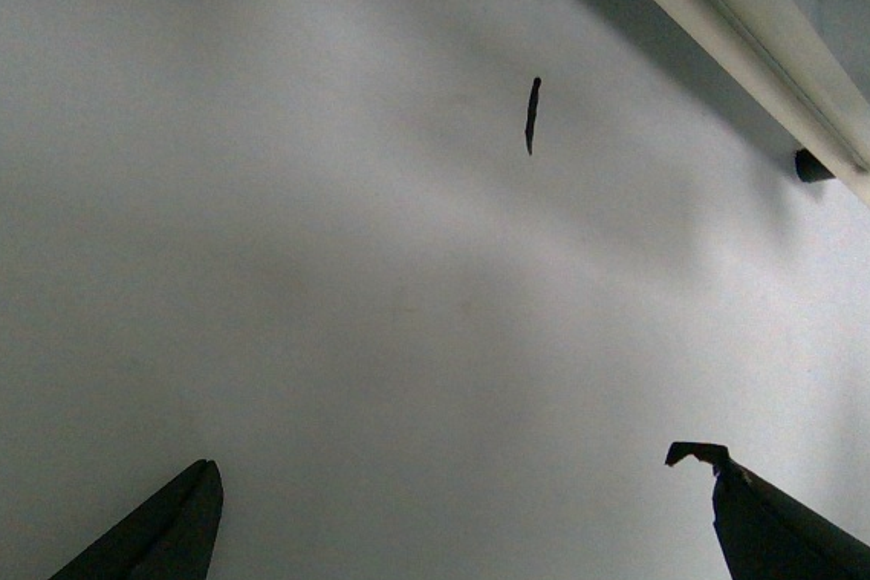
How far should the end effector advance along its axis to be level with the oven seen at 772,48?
4.4 inches
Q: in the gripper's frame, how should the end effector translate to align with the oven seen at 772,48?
3.8 inches to the right / 2.2 inches up
